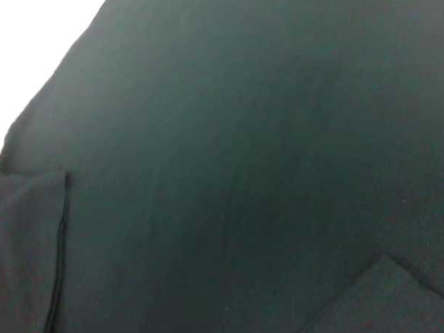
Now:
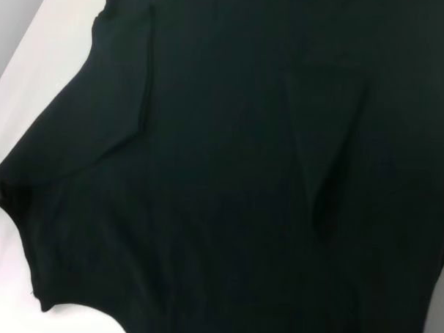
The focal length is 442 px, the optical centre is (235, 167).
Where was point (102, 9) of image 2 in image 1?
out of view
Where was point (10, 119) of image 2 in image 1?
out of view
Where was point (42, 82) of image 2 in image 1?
out of view
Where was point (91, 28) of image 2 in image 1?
out of view
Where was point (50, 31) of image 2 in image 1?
out of view
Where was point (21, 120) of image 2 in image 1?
out of view
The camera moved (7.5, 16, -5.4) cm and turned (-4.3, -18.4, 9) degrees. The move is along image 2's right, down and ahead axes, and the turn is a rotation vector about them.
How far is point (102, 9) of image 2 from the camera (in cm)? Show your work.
Same point in image 1: out of view, so can't triangulate
Depth ≈ 56.9 cm
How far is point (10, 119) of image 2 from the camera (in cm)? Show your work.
Same point in image 1: out of view, so can't triangulate
Depth ≈ 62.8 cm
